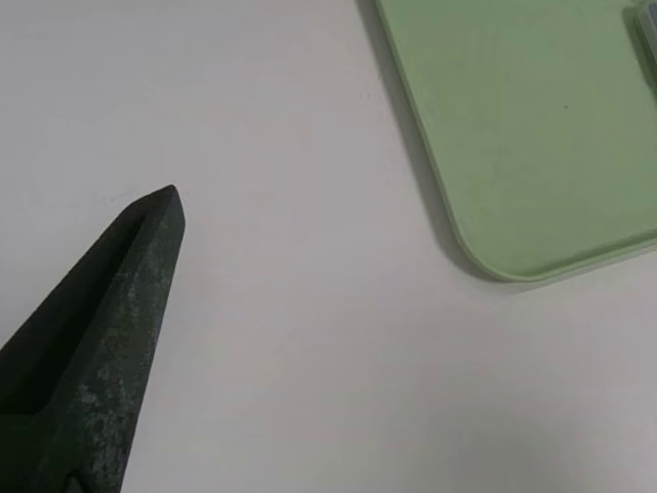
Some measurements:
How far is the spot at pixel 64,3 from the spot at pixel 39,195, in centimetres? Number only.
10.0
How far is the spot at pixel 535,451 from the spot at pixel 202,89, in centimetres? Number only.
23.9
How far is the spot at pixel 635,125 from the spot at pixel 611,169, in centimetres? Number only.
3.3
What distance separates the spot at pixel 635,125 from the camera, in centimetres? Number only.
35.4
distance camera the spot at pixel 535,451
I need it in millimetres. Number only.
309
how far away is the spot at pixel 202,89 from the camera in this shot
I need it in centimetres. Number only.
33.2
